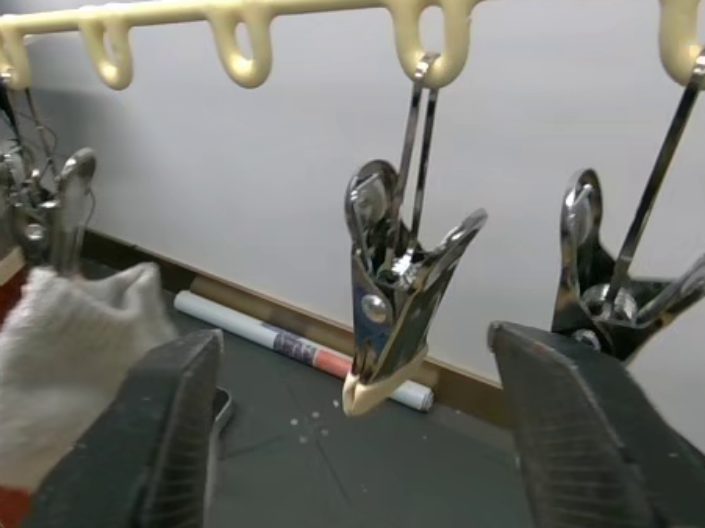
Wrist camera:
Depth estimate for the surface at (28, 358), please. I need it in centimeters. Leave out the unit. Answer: 19.5
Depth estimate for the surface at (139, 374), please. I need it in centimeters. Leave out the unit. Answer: 8.3
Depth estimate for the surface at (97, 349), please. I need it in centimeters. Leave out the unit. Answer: 21.3
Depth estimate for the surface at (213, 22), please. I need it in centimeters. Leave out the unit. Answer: 15.8
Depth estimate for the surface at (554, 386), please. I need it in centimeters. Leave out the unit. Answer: 8.5
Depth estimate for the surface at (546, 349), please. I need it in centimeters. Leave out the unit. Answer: 9.2
